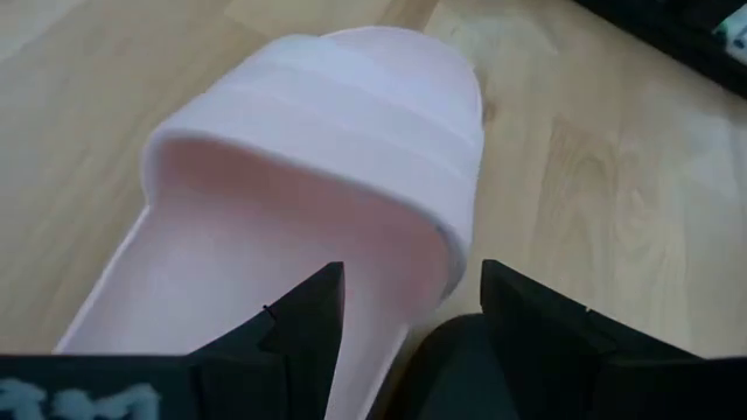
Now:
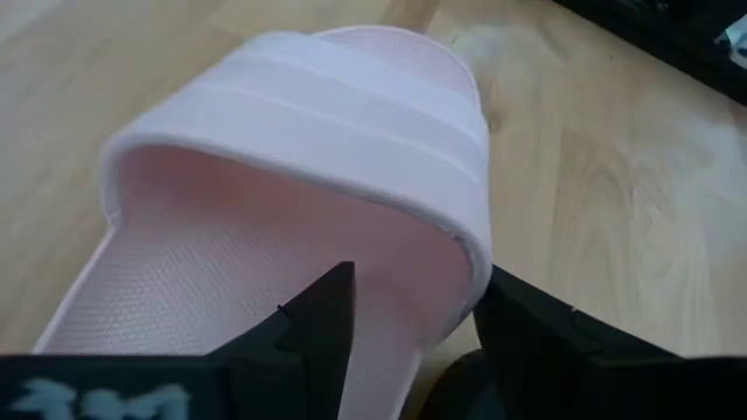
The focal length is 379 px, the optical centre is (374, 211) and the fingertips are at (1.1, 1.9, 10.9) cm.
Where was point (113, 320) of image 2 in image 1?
[142, 291]
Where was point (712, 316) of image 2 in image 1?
[682, 299]
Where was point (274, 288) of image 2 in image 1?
[281, 268]
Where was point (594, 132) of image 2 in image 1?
[586, 120]
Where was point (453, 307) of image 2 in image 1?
[435, 288]
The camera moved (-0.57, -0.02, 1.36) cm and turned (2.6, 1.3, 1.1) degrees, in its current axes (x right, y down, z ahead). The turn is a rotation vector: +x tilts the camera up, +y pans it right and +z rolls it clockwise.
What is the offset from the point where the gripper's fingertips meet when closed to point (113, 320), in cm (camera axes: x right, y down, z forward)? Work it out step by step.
Same point in image 1: (142, 291)
Lens distortion: small, but there's too little parallax to triangulate reliably
Depth ≈ 9.9 cm
Right of the camera = (x - centre x) · depth / focal length = (113 - 374) · 9.9 / 379 = -6.8 cm
Down from the camera = (y - centre y) · depth / focal length = (320 - 211) · 9.9 / 379 = 2.8 cm
From the fingertips = (right, down, depth) - fingertips = (-6.8, 2.8, 9.9) - (1.1, 1.9, 10.9) = (-7.9, 0.9, -1.0) cm
Would closing now pinch that exact spot? no
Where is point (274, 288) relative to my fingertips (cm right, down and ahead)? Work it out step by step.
Same point in image 1: (281, 268)
Lens distortion: small
Without the rotation = (281, 268) rotated by (-2.6, -1.3, -1.1) degrees = (272, 288)
Parallax in x = 272 - 274 = -2 px, too small to triangulate
Depth ≈ 11.0 cm
Right of the camera = (x - centre x) · depth / focal length = (274 - 374) · 11.0 / 379 = -2.9 cm
Down from the camera = (y - centre y) · depth / focal length = (288 - 211) · 11.0 / 379 = 2.2 cm
From the fingertips = (right, down, depth) - fingertips = (-2.9, 2.2, 11.0) - (1.1, 1.9, 10.9) = (-4.0, 0.3, 0.1) cm
Would closing now pinch that exact spot? maybe
